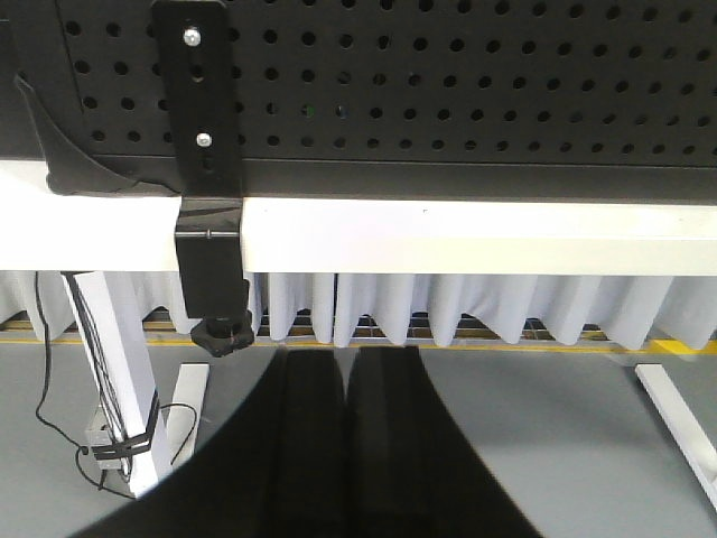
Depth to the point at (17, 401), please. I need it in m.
approximately 1.175 m
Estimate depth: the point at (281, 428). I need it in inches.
approximately 3.3 in
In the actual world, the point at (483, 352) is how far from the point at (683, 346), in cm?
approximately 53.0 cm
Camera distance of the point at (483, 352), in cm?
approximately 136.5 cm
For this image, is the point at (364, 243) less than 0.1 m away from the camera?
no
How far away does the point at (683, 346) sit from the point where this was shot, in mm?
approximately 1423 mm
